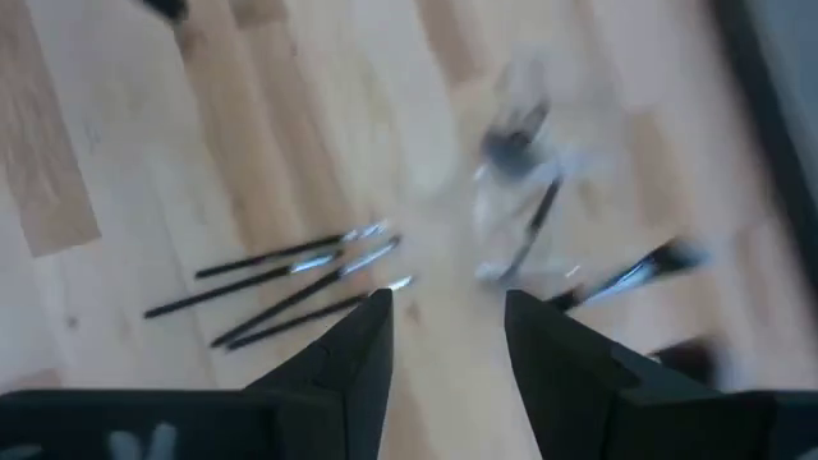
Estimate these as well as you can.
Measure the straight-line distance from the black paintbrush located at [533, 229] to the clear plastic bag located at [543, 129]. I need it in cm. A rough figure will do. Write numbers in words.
eight centimetres
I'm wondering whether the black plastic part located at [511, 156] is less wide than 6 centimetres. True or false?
true
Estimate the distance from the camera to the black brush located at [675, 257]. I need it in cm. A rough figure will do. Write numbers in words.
thirty-two centimetres
